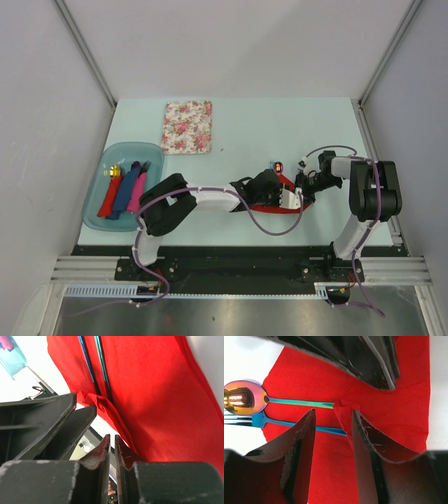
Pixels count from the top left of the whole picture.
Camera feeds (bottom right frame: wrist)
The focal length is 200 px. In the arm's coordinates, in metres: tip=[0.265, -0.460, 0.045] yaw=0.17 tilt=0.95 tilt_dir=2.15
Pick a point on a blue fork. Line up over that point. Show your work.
Blue fork: pixel (245, 418)
Going straight down, the gripper lands at: (348, 411)
Offset right in the image ≈ -0.126 m
Offset up in the image ≈ -0.016 m
Image right, in the arm's axes = (cos(yaw), sin(yaw)) = (cos(0.17), sin(0.17)) = (0.986, 0.169)
Image up, in the arm's axes = (-sin(yaw), cos(yaw)) = (-0.169, 0.986)
Move = offset right * image right + offset up * image up = -0.126 * (0.986, 0.169) + (-0.016) * (-0.169, 0.986) = (-0.122, -0.037) m
Goal = tip + move = (0.265, -0.460) + (-0.122, -0.037) = (0.143, -0.497) m
Distance to move = sqrt((-0.122)^2 + (-0.037)^2) = 0.127 m
Lined up before the move (within 0.02 m)? 0.127 >= 0.02, so no
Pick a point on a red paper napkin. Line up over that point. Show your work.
Red paper napkin: pixel (395, 400)
Going straight down, the gripper lands at: (348, 411)
Offset right in the image ≈ 0.039 m
Offset up in the image ≈ 0.010 m
Image right, in the arm's axes = (cos(yaw), sin(yaw)) = (cos(0.17), sin(0.17)) = (0.986, 0.169)
Image up, in the arm's axes = (-sin(yaw), cos(yaw)) = (-0.169, 0.986)
Move = offset right * image right + offset up * image up = 0.039 * (0.986, 0.169) + 0.010 * (-0.169, 0.986) = (0.037, 0.016) m
Goal = tip + move = (0.265, -0.460) + (0.037, 0.016) = (0.302, -0.444) m
Distance to move = sqrt(0.037^2 + 0.016^2) = 0.040 m
Lined up before the move (within 0.02 m)? 0.040 >= 0.02, so no
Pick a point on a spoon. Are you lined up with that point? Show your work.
Spoon: pixel (242, 397)
Going straight down, the gripper lands at: (348, 411)
Offset right in the image ≈ -0.111 m
Offset up in the image ≈ 0.009 m
Image right, in the arm's axes = (cos(yaw), sin(yaw)) = (cos(0.17), sin(0.17)) = (0.986, 0.169)
Image up, in the arm's axes = (-sin(yaw), cos(yaw)) = (-0.169, 0.986)
Move = offset right * image right + offset up * image up = -0.111 * (0.986, 0.169) + 0.009 * (-0.169, 0.986) = (-0.111, -0.010) m
Goal = tip + move = (0.265, -0.460) + (-0.111, -0.010) = (0.154, -0.470) m
Distance to move = sqrt((-0.111)^2 + (-0.010)^2) = 0.111 m
Lined up (within 0.02 m)? 0.111 >= 0.02, so no
